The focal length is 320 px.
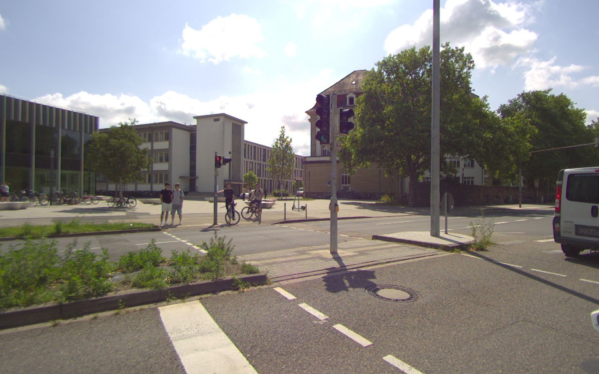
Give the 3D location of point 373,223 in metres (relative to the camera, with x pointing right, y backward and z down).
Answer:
(3.28, -13.93, 1.55)

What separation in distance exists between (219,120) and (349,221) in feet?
130

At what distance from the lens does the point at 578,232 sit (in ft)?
20.8

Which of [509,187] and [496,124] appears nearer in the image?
[496,124]

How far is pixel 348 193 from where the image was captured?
161ft

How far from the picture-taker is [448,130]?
2772 cm

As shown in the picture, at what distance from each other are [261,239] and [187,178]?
46.9 metres

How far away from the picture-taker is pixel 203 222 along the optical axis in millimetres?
14248

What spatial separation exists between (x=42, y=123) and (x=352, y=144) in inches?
1324

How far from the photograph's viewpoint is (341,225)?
43.2ft

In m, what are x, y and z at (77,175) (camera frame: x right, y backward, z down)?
(-26.64, -38.08, -1.29)

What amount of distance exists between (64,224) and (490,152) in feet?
99.4

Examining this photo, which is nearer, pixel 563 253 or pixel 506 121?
pixel 563 253

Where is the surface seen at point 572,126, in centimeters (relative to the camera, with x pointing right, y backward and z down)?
(4340, -5028, -923)

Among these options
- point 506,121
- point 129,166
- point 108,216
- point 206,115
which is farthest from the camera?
point 206,115

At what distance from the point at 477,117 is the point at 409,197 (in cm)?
1168

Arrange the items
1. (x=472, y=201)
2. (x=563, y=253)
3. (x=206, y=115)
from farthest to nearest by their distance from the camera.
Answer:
(x=206, y=115) > (x=472, y=201) > (x=563, y=253)

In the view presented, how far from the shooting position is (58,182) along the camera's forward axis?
35.9 m

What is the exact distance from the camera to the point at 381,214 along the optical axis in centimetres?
2039

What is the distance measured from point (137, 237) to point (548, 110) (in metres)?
57.7

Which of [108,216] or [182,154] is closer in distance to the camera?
[108,216]

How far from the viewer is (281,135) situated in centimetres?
4148

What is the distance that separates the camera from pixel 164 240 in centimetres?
910
